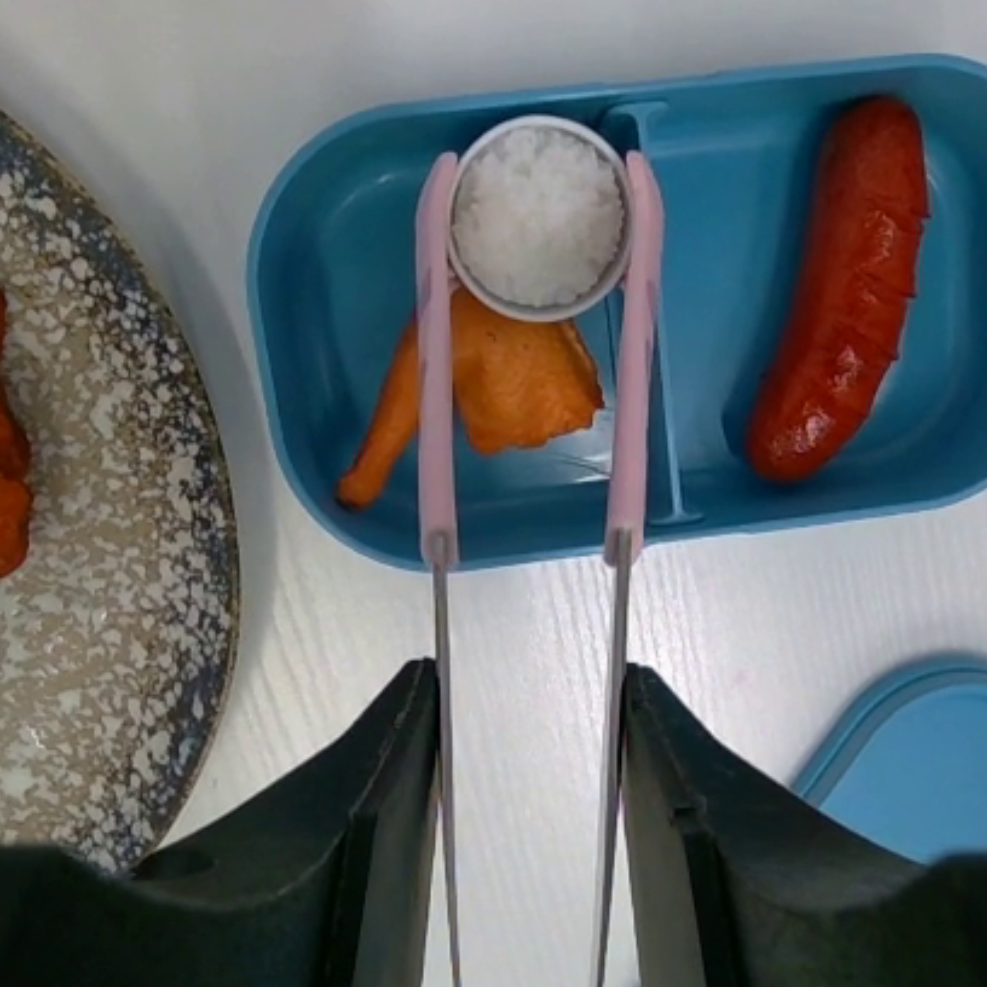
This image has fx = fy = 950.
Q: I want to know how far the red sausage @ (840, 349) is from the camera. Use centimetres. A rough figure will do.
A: 23 centimetres from the camera.
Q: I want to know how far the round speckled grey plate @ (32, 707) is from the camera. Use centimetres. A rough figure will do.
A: 25 centimetres from the camera.
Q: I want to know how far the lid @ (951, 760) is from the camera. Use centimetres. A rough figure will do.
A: 29 centimetres from the camera.
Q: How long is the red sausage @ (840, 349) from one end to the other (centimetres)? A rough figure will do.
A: It's about 9 centimetres long.
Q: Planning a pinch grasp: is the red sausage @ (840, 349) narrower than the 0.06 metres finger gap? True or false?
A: True.
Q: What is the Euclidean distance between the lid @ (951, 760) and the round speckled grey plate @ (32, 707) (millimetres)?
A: About 265 millimetres, straight-line.
